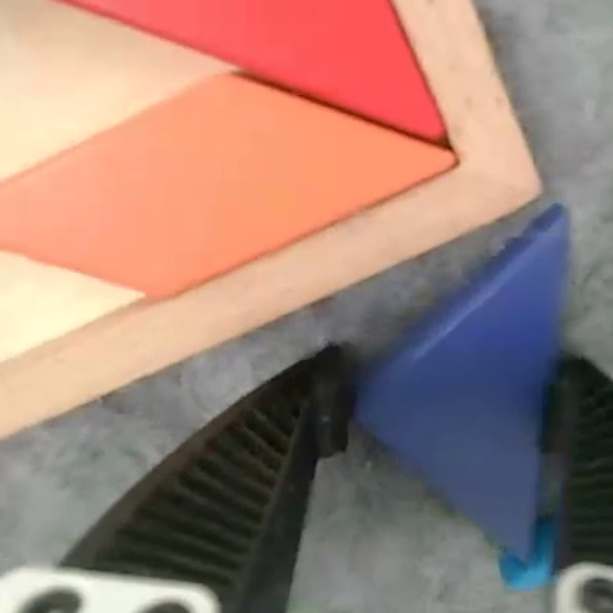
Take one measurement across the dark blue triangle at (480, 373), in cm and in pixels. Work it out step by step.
True size ≈ 2.7 cm
Opposite edges: (380, 361), (547, 382)
Size in the image = sqrt((547 - 380)^2 + (382 - 361)^2) = 168 px
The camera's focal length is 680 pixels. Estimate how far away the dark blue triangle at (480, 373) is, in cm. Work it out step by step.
Depth = focal length * true size / size in the image = 680 * 2.7 / 168 = 10.9 cm
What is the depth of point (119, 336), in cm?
10.3
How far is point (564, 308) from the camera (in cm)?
11.5
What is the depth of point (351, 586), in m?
0.131
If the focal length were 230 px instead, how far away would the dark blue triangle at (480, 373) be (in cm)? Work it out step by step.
Depth = focal length * true size / size in the image = 230 * 2.7 / 168 = 3.7 cm
